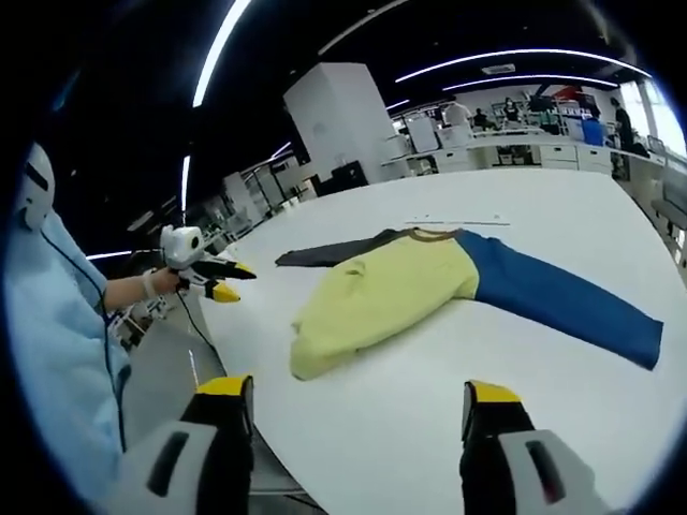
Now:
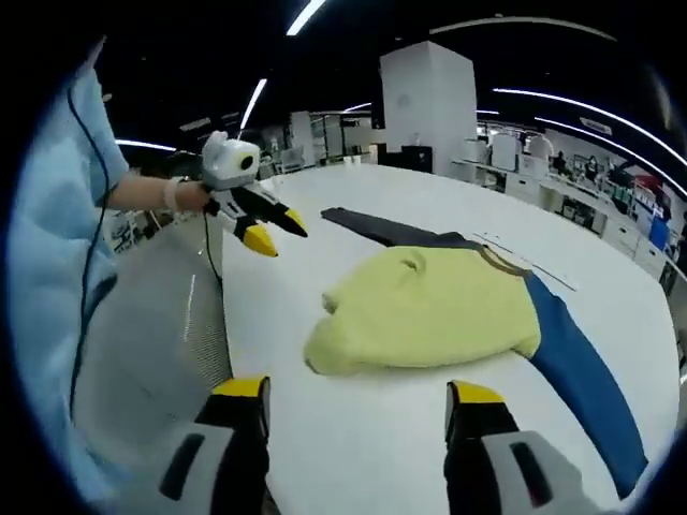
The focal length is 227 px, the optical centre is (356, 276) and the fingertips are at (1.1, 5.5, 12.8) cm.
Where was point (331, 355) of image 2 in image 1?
[307, 361]
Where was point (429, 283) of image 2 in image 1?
[372, 279]
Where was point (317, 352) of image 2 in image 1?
[299, 365]
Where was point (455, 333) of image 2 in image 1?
[400, 306]
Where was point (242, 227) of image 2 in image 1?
[209, 290]
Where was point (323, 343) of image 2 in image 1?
[299, 355]
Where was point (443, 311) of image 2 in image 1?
[387, 295]
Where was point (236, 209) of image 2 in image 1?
[201, 278]
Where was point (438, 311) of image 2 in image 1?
[383, 297]
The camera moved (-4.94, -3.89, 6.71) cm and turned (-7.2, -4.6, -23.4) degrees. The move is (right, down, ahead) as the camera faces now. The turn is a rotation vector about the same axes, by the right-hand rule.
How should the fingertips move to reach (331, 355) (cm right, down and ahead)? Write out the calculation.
In image 1: (307, 361)
Lens distortion: small
Corrected for the turn = (307, 361) rotated by (7.2, 4.6, 23.4) degrees = (304, 308)
Shift in y = 308 - 355 = -47 px
Pixels from centre = 308 - 276 = 32 px
Depth = (focal length * move down - pixels from centre * move ahead) / shift = (227 * (-3.89) - 32 * 6.71) / (-47) = (-883.03 - 214.72) / (-47) = -1097.75 / (-47) = 23.4 cm
Right of the camera ≈ -2.7 cm
Down from the camera ≈ 8.6 cm
Offset = (right, down, depth) - fingertips = (-2.7, 8.6, 23.4) - (1.1, 5.5, 12.8) = (-3.8, 3.1, 10.6) cm
Between the fingers? no
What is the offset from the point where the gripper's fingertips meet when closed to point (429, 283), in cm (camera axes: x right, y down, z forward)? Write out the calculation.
In image 1: (372, 279)
Lens distortion: too large to triangulate
Depth ≈ 33.6 cm
Right of the camera ≈ 11.4 cm
Down from the camera ≈ 1.2 cm
Offset = (right, down, depth) - fingertips = (11.4, 1.2, 33.6) - (1.1, 5.5, 12.8) = (10.3, -4.3, 20.8) cm
Between the fingers? no
